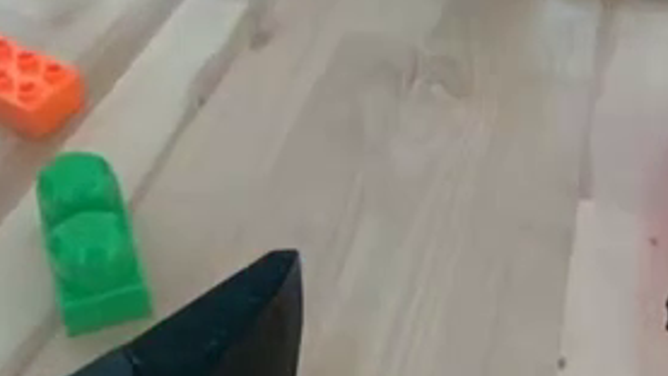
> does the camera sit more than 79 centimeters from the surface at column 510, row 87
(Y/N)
N
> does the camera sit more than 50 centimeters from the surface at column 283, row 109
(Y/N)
N
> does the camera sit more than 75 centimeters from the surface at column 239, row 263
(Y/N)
N
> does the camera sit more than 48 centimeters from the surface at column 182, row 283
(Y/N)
N
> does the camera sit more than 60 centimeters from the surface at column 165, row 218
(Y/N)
N
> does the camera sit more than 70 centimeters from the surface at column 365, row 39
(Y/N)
N
